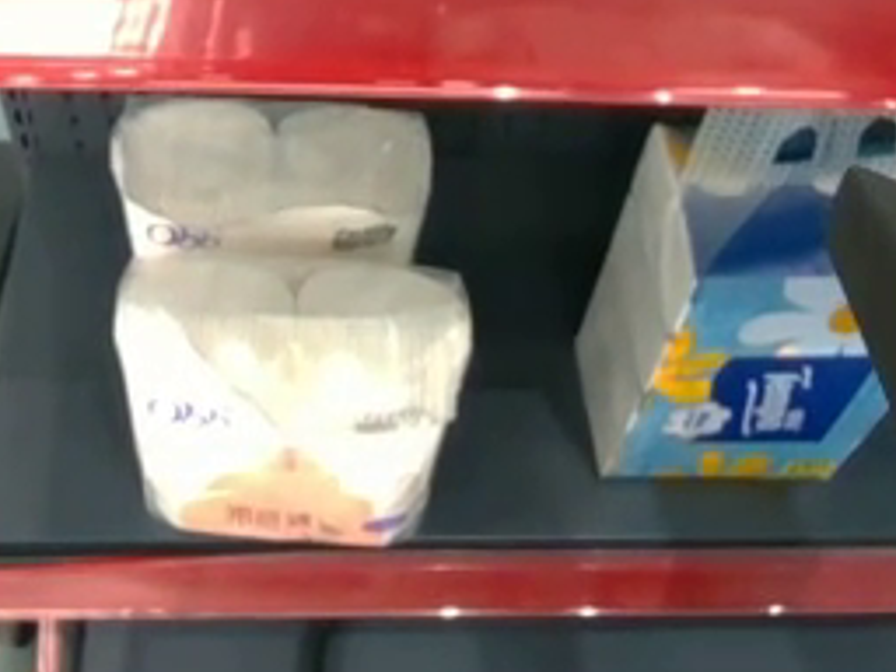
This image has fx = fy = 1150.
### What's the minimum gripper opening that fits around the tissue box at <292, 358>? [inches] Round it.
Approx. 6 in.

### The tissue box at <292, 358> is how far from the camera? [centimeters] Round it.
Approx. 55 cm.

